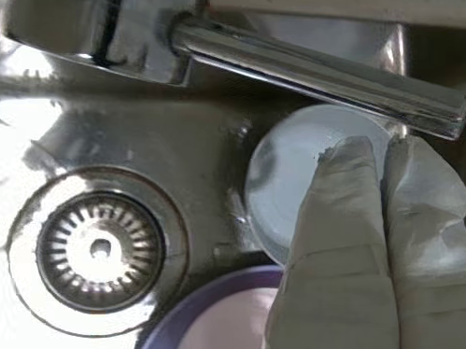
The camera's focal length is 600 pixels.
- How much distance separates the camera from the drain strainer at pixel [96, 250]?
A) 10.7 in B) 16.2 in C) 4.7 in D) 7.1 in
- B
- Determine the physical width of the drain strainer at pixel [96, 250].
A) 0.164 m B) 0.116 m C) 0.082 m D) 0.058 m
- B
